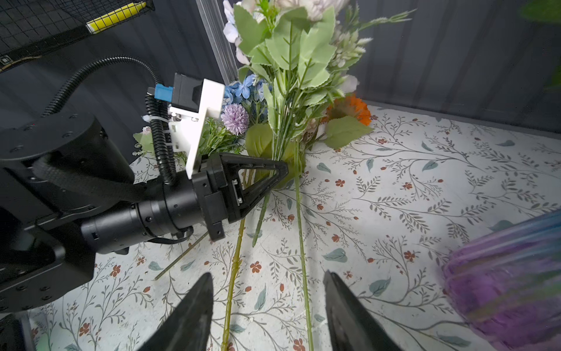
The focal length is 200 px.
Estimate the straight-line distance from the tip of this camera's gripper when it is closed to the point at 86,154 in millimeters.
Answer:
151

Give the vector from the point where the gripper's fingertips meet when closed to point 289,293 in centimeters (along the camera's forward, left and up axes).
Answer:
(17.7, -2.8, -10.7)

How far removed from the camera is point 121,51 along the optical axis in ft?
1.607

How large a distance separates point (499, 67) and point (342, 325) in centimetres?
51.5

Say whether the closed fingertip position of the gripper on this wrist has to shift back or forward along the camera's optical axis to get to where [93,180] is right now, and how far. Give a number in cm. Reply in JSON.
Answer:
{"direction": "forward", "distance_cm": 4.9}

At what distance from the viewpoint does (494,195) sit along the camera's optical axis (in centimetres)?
29.4

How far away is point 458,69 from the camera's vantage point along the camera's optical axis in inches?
14.97

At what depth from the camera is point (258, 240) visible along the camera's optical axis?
32.7cm

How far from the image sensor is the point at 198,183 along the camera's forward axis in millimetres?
171

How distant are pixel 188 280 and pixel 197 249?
0.149ft

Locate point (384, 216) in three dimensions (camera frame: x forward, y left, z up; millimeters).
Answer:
(309, -180, -67)

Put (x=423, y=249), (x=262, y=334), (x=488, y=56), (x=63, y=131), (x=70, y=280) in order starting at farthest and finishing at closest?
(x=488, y=56)
(x=423, y=249)
(x=262, y=334)
(x=70, y=280)
(x=63, y=131)

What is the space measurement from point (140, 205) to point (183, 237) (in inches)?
2.15

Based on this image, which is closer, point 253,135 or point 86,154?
point 86,154

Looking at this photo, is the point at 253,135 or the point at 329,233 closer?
the point at 329,233

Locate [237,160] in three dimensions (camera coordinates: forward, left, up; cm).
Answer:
(20.4, 3.4, 1.0)

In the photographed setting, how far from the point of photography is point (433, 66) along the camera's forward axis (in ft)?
1.310

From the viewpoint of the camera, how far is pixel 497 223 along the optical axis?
27.2 centimetres

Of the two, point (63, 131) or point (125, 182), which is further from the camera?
point (125, 182)

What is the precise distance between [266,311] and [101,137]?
26.1 cm

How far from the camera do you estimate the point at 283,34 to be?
0.582 feet

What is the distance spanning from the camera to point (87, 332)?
0.293 metres

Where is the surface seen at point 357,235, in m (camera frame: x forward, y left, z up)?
(0.299, -0.133, -0.092)

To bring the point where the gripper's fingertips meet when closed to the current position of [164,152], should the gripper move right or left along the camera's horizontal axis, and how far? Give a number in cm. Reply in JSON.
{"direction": "left", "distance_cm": 9.8}

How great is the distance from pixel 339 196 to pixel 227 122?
0.262 metres

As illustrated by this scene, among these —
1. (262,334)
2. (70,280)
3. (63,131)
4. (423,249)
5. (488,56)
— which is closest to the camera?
(63,131)

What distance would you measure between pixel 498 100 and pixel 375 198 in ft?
1.020
